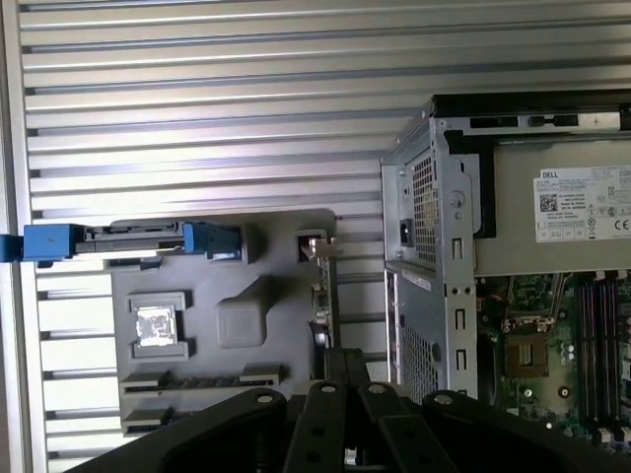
Exceeds 2 inches in width: the square silver processor chip @ <156, 329>?
A) Yes
B) No
B
